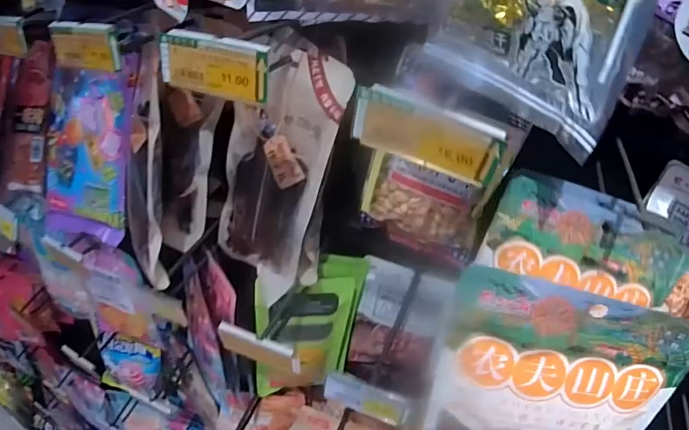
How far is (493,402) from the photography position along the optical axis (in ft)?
0.889

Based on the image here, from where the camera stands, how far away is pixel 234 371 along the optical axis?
64.2cm

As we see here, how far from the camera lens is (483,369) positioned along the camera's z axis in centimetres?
26.4

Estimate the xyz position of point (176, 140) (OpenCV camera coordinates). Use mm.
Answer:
(-198, -90, 539)

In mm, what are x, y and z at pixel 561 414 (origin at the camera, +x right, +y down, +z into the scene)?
(133, 124, 262)

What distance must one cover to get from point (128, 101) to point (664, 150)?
592 millimetres

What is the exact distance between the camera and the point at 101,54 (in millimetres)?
349

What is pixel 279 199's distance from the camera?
480mm

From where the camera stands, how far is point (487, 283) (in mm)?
241

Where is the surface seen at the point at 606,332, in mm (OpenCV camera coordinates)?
(145, 64, 235)

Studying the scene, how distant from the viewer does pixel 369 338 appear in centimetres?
72.4

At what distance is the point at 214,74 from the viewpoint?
0.309 metres

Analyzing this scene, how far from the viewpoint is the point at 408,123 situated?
10.88 inches
